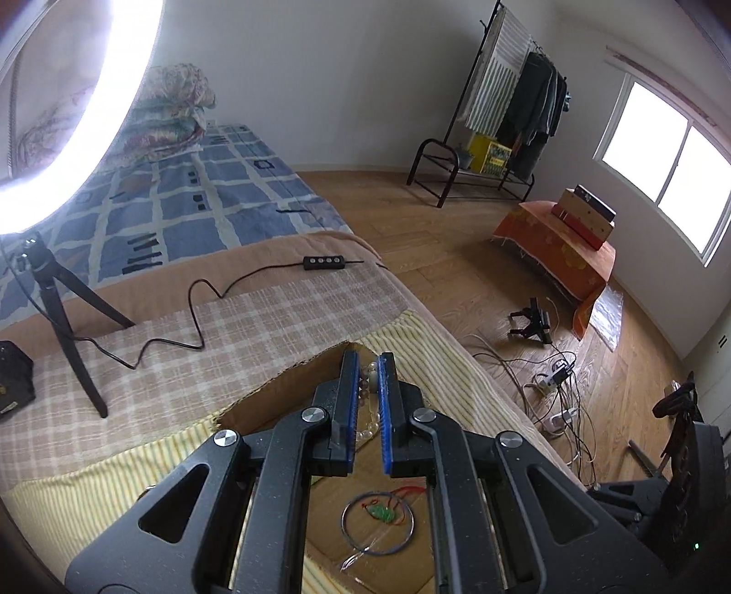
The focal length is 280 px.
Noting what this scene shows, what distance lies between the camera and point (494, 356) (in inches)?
34.16

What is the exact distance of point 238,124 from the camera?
3.575 ft

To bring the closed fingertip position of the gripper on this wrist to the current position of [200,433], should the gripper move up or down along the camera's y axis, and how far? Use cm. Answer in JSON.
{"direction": "down", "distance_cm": 11.0}

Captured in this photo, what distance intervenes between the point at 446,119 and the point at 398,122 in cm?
47.7

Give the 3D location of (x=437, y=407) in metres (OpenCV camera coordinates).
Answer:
(0.086, 0.145, 0.312)

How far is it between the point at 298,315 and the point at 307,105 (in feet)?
4.555

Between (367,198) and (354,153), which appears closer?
(367,198)

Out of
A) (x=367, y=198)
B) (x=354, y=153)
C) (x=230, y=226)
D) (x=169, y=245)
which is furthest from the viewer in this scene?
(x=354, y=153)

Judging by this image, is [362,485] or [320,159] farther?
[320,159]

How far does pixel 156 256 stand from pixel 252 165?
495mm

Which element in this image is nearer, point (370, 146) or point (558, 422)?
point (558, 422)

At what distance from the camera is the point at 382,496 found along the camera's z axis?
0.718 ft

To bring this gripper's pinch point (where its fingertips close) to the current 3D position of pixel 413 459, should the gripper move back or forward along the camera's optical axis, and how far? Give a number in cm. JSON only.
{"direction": "back", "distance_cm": 6.5}

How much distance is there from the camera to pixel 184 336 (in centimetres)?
29.1

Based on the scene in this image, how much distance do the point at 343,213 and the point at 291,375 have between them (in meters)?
1.146

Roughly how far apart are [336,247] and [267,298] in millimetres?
177

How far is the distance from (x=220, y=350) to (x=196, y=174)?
597mm

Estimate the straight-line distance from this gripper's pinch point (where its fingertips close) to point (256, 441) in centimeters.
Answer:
6.9

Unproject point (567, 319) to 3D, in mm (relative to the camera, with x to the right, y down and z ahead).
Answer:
(1050, 162, 1191)

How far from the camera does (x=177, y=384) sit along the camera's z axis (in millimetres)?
247

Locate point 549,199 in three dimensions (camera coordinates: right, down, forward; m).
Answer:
(1.938, -0.935, 2.421)

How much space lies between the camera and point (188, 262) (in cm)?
37.7

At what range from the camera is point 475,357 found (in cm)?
84.6

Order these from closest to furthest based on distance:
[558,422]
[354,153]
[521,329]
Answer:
[558,422]
[521,329]
[354,153]

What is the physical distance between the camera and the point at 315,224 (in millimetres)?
570

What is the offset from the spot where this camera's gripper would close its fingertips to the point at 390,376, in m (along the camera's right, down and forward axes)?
(0.009, -0.002, -0.029)

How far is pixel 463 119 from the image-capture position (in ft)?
4.720
